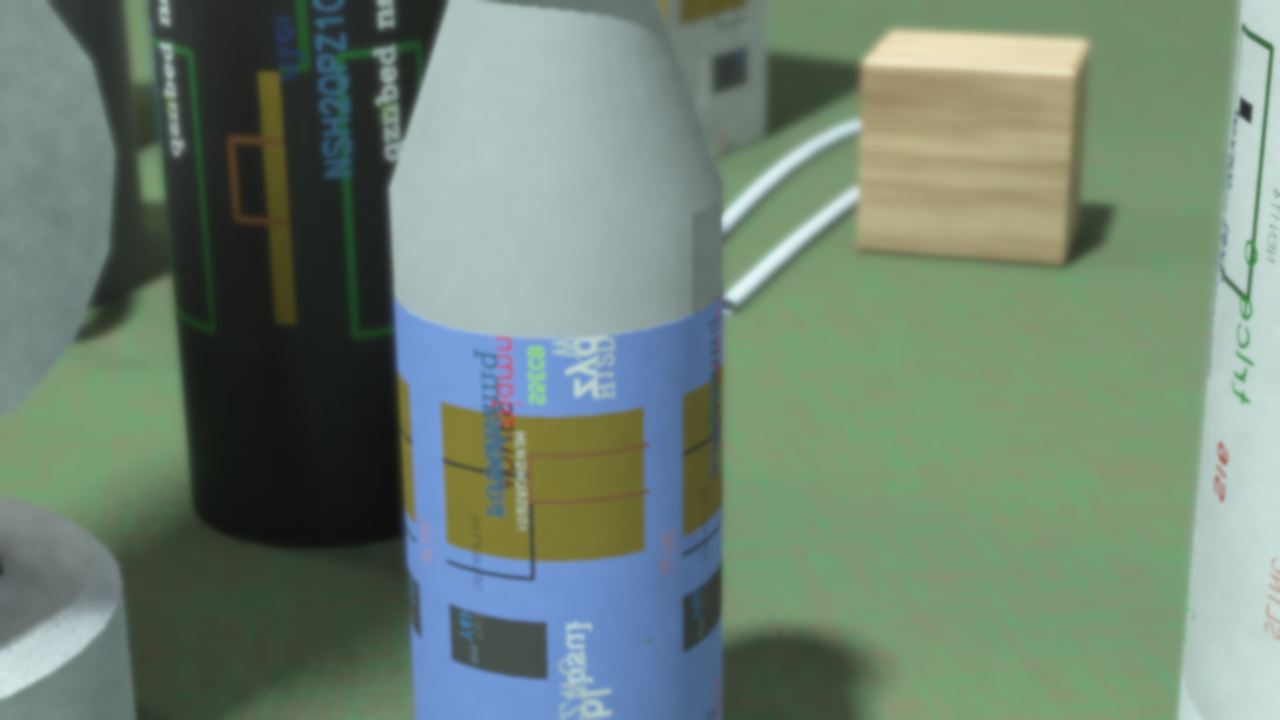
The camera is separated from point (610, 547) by 12 inches.
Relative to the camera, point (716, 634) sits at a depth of 12 inches.
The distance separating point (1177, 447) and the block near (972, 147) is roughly 6 inches.
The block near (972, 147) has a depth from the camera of 23 inches.
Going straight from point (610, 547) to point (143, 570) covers 6 inches.
